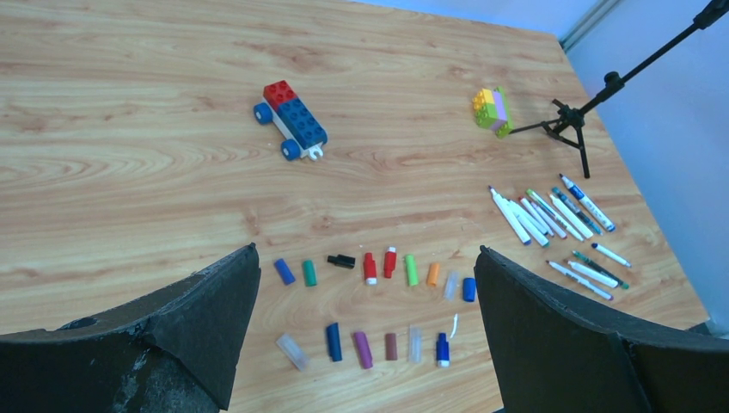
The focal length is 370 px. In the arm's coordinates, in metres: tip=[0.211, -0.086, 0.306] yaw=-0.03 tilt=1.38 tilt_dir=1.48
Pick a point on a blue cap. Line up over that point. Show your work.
Blue cap: at (287, 277)
Where the gripper would land: (274, 344)
Offset right in the image ~ 0.005 m
Offset up in the image ~ 0.073 m
Image right, in the arm's axes = (cos(yaw), sin(yaw)) = (cos(-0.03), sin(-0.03)) = (1.000, -0.030)
Image up, in the arm's axes = (-sin(yaw), cos(yaw)) = (0.030, 1.000)
Move = offset right * image right + offset up * image up = 0.005 * (1.000, -0.030) + 0.073 * (0.030, 1.000) = (0.007, 0.073) m
Goal = tip + move = (0.211, -0.086) + (0.007, 0.073) = (0.218, -0.013) m
Length of the move = sqrt(0.007**2 + 0.073**2) = 0.073 m
Lined up before the move (within 0.02 m)? 0.073 >= 0.02, so no
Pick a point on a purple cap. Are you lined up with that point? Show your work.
Purple cap: at (360, 339)
Where the gripper would land: (274, 344)
Offset right in the image ~ 0.096 m
Offset up in the image ~ 0.010 m
Image right, in the arm's axes = (cos(yaw), sin(yaw)) = (cos(-0.03), sin(-0.03)) = (1.000, -0.030)
Image up, in the arm's axes = (-sin(yaw), cos(yaw)) = (0.030, 1.000)
Move = offset right * image right + offset up * image up = 0.096 * (1.000, -0.030) + 0.010 * (0.030, 1.000) = (0.096, 0.007) m
Goal = tip + move = (0.211, -0.086) + (0.096, 0.007) = (0.307, -0.079) m
Length of the move = sqrt(0.096**2 + 0.007**2) = 0.096 m
Lined up (within 0.02 m)? 0.096 >= 0.02, so no
